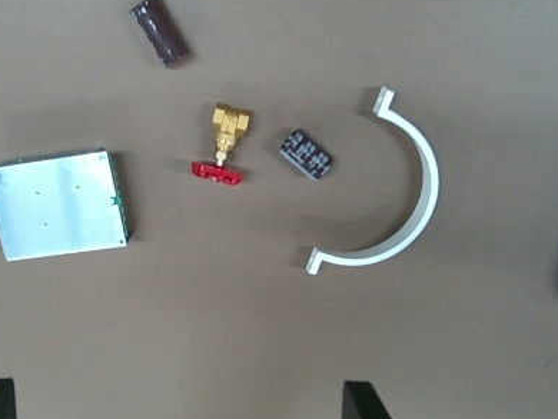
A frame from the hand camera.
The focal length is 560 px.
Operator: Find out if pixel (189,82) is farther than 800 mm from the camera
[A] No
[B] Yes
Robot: A
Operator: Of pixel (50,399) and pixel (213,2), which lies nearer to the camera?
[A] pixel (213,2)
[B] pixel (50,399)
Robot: A
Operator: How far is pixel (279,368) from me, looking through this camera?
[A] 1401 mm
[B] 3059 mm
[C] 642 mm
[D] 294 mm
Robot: C
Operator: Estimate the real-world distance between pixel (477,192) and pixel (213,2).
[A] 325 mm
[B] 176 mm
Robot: A
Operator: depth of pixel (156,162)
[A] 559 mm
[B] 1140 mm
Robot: A
